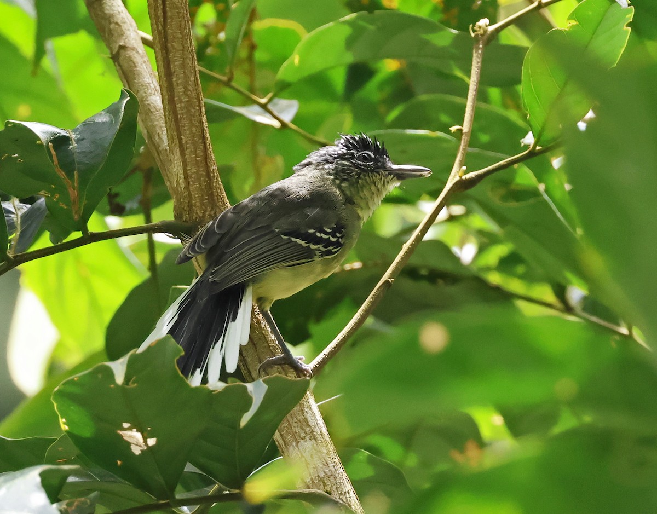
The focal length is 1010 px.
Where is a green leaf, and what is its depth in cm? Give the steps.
Pixel: (460, 365)
Opposite edges: (315, 391), (607, 338)
Size in the image = sqrt((607 - 315)**2 + (391 - 338)**2) = 297 px
Physical size ~ 12.5 cm
Depth = focal length * physical size / size in the image = 1010 * 12.5 / 297 = 42.5 cm
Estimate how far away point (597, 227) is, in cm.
41.2
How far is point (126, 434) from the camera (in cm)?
61.3
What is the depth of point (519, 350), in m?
0.428
